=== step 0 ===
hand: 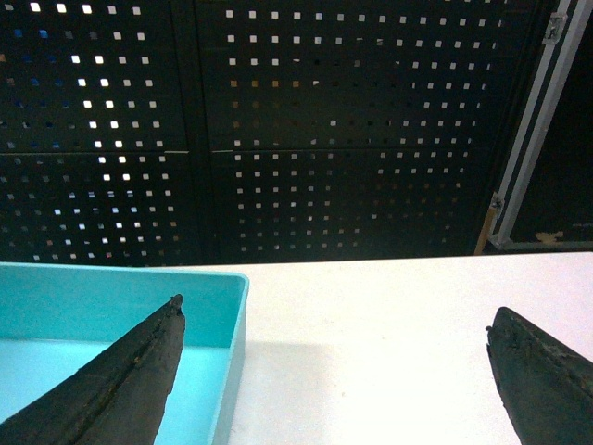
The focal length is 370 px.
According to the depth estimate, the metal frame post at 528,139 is 794mm from the camera.
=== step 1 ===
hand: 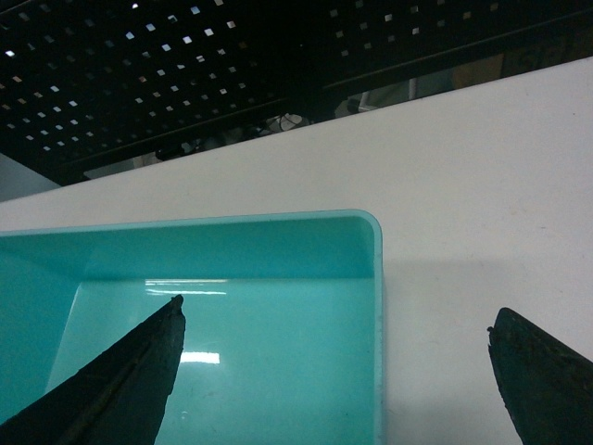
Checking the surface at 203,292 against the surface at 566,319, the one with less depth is the surface at 566,319.
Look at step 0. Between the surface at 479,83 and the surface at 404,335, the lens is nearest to the surface at 404,335.
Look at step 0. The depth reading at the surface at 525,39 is 701mm.
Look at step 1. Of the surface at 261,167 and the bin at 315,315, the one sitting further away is the surface at 261,167.
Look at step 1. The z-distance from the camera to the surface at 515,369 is 87mm.
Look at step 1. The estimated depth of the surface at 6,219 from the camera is 550mm.
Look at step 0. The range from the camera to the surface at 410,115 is 740mm.
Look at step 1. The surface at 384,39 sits 505mm from the camera.
